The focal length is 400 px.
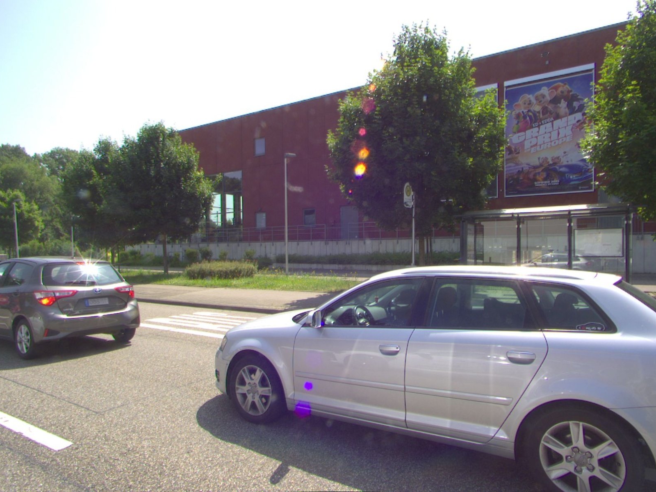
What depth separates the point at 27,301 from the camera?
6033 mm

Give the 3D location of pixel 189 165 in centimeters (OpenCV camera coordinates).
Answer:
(-745, -416, 2178)

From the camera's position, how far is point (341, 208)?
2913 centimetres

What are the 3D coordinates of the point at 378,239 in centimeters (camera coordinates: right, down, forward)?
(320, -41, 2560)

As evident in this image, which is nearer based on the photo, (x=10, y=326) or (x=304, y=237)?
(x=10, y=326)

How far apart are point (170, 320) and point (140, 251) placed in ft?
95.0

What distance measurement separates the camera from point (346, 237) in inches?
1139

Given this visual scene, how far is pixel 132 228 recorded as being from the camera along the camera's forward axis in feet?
87.3

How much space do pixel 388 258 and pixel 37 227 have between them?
1504 inches

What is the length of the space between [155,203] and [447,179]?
1618 cm

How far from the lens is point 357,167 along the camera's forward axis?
13023mm

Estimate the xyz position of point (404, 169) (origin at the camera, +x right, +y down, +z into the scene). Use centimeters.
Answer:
(224, -216, 1179)

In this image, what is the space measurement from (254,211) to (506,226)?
19411 millimetres

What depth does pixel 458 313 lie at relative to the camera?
382cm

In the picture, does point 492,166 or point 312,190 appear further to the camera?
point 312,190

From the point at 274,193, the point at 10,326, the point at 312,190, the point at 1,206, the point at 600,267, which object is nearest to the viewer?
the point at 10,326

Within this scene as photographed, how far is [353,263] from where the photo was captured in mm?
25202

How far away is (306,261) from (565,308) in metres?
24.7

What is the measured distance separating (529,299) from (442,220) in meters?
10.2

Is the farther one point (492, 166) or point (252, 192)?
point (252, 192)

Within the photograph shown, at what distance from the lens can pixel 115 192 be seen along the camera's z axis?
68.5ft

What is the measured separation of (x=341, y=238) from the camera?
29.2 meters

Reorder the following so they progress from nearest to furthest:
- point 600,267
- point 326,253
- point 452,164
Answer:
point 452,164, point 600,267, point 326,253
